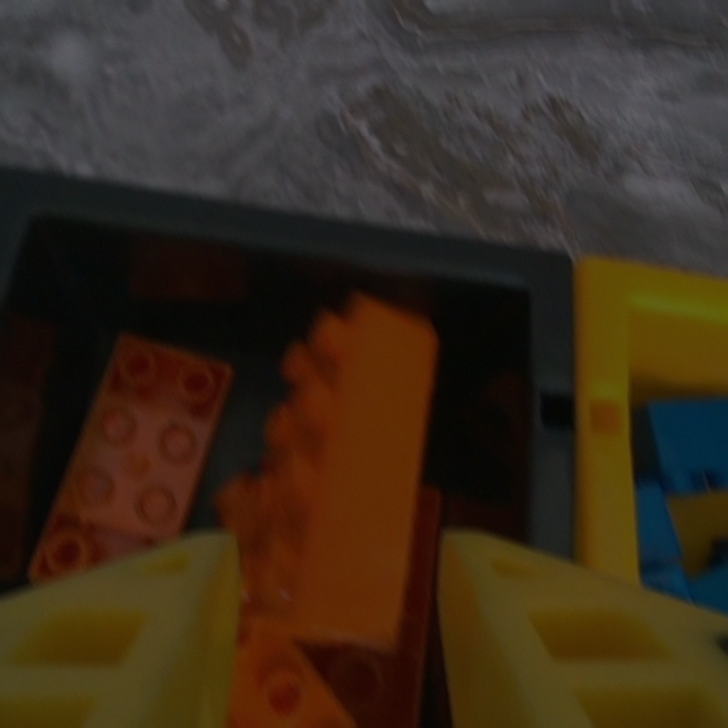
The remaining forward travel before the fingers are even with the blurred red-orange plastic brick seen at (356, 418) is 4.5 centimeters.
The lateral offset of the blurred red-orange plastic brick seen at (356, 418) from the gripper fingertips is 0.4 centimeters right.
